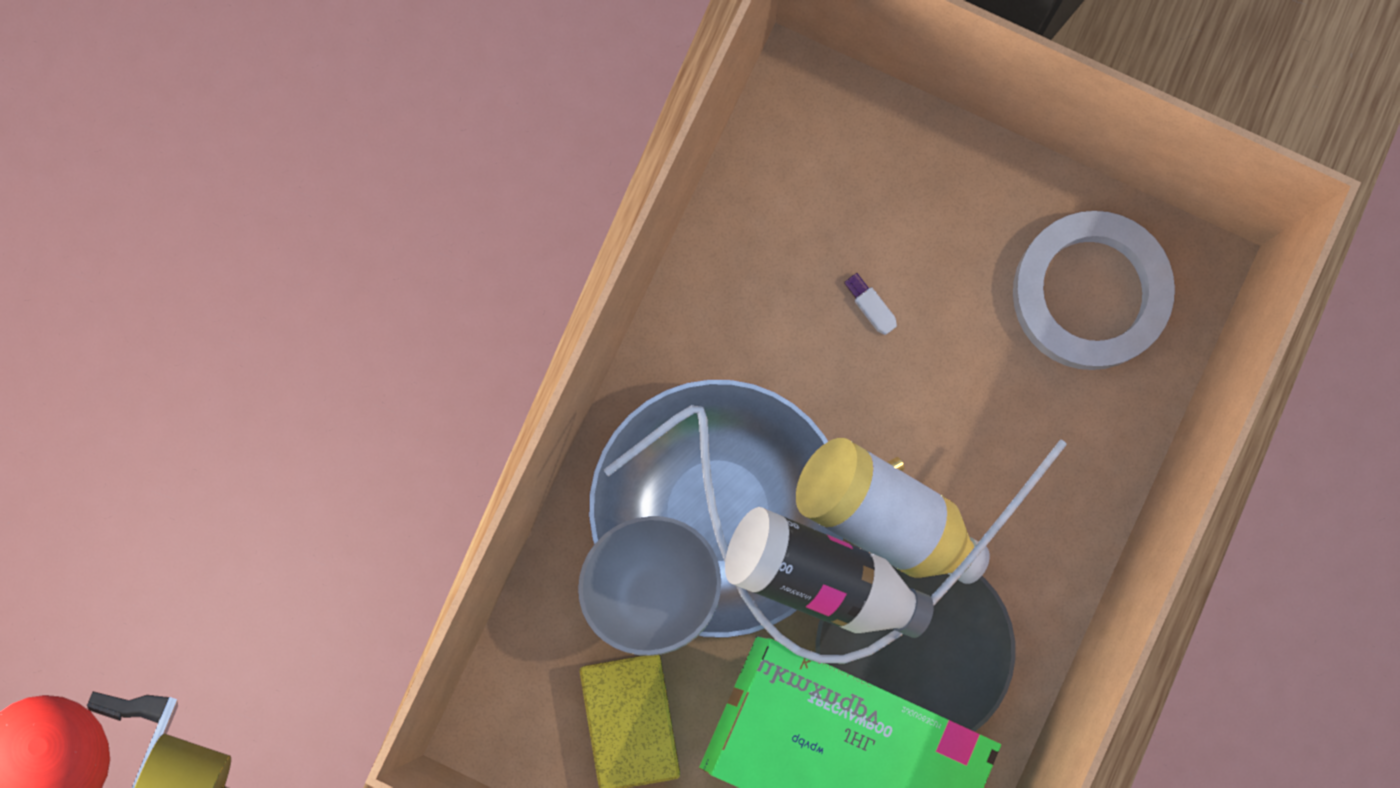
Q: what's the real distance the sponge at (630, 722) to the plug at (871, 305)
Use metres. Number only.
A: 0.34
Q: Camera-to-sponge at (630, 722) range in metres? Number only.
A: 1.47
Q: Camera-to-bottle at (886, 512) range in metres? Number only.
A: 1.38
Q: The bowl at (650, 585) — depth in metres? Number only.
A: 1.45
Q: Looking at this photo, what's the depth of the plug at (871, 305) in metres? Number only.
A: 1.52
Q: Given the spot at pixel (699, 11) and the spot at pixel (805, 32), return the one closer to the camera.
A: spot at pixel (805, 32)
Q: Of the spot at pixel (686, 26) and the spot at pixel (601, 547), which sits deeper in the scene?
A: spot at pixel (686, 26)
